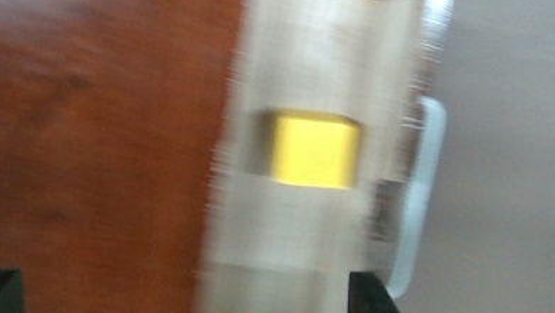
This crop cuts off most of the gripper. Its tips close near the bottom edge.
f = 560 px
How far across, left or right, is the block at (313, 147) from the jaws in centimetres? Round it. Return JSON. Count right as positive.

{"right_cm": 8}

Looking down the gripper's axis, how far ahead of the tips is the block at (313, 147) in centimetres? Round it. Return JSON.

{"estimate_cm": 24}

